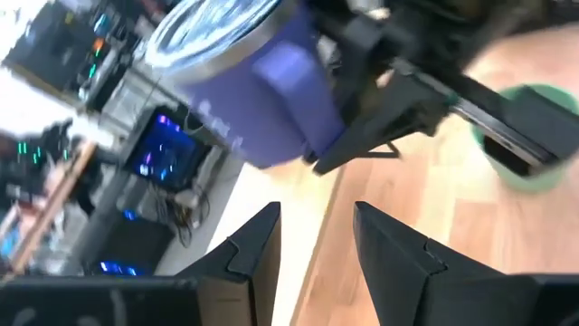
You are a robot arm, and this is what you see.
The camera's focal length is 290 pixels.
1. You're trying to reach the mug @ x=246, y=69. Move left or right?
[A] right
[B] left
B
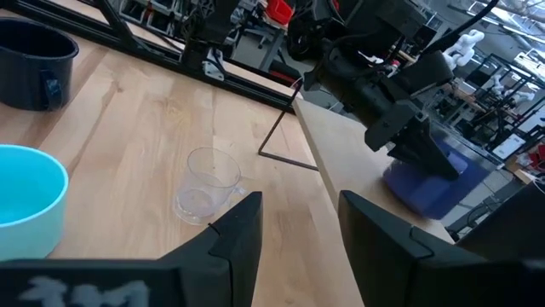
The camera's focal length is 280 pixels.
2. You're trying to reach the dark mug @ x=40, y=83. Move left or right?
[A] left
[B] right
A
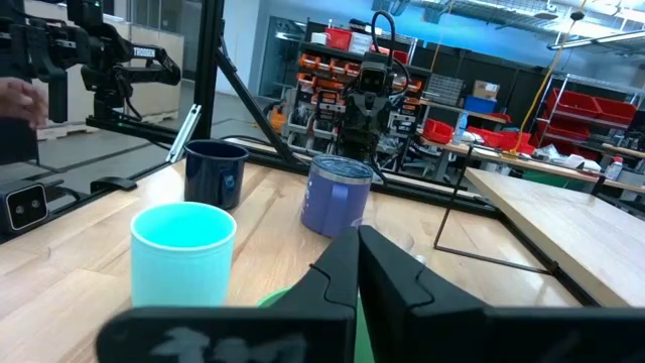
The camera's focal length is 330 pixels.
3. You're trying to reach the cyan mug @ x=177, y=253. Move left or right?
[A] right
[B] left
B
